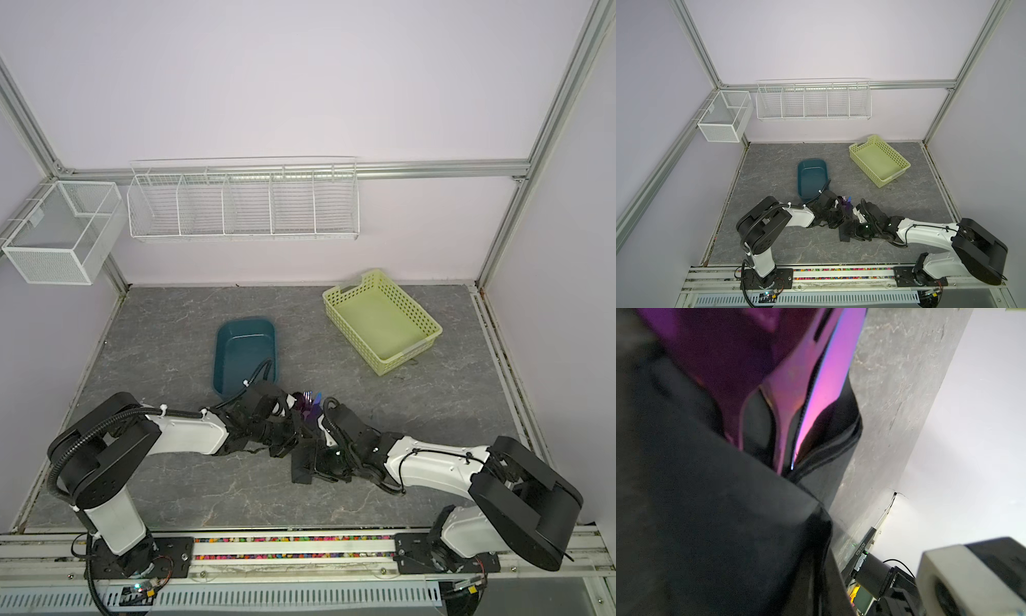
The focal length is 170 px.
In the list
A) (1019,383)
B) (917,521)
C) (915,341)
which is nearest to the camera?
(915,341)

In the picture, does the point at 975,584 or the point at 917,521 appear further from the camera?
the point at 917,521

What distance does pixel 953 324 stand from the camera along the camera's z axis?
0.257m

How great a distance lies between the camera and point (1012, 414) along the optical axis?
0.430 metres

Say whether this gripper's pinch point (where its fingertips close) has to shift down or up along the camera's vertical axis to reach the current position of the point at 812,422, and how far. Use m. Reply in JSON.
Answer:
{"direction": "up", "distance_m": 0.065}

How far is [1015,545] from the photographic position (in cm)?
8.1

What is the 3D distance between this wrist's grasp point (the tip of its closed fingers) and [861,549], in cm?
31.3

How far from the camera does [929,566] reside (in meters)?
0.088

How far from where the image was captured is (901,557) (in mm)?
667

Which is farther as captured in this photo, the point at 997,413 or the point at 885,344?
the point at 997,413

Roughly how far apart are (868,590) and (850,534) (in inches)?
7.25

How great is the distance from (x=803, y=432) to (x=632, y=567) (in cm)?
5.9

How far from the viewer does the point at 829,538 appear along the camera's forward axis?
3.70 inches

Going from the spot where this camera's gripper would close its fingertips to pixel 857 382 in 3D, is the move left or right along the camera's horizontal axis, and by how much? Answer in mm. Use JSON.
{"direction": "right", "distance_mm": 24}

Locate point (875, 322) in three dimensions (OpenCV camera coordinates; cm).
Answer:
(2.7, -6.5, 8.7)

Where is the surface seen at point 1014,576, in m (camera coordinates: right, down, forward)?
(0.075, 0.041, 0.070)

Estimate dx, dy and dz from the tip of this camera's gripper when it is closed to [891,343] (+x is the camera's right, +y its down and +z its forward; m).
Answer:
(0.049, -0.120, 0.017)

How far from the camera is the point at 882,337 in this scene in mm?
99

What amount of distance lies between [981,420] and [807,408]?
1.905 feet

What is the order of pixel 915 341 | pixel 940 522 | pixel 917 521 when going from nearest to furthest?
pixel 915 341 < pixel 940 522 < pixel 917 521

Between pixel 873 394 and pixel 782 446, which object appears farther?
pixel 873 394

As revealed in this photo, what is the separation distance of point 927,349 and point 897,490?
0.486m

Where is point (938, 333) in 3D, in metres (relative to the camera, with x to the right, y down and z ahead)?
(0.141, -0.143, 0.209)

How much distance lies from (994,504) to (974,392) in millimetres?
282

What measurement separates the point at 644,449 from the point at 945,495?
0.656m

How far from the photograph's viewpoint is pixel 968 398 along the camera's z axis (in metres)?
0.462

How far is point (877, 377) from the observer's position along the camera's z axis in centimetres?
11.5
